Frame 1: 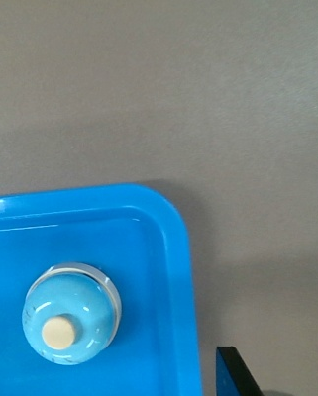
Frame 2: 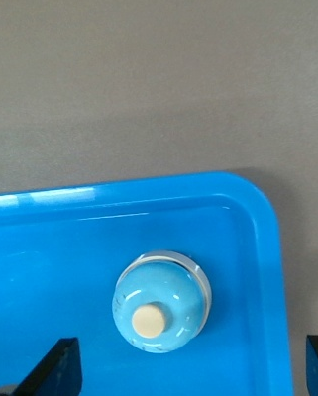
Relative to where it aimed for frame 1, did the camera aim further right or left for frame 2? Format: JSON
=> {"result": "left"}
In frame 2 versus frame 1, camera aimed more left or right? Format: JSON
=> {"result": "left"}
